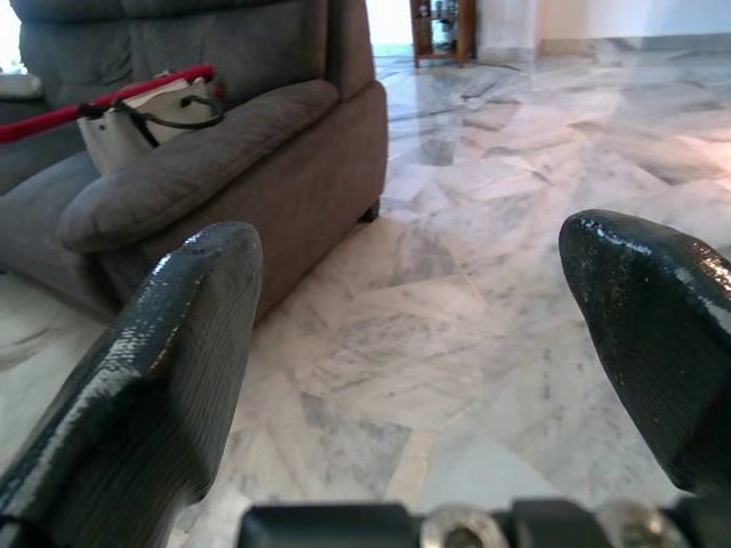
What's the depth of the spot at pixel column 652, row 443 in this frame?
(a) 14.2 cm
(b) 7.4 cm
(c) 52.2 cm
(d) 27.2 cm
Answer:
b
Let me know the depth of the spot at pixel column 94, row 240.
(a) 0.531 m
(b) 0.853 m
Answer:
b
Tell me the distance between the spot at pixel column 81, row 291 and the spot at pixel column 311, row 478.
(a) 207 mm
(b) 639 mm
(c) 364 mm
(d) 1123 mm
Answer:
b
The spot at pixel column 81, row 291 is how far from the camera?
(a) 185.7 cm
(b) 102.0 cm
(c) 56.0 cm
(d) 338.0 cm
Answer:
b
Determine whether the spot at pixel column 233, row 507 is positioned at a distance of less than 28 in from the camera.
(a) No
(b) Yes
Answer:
a
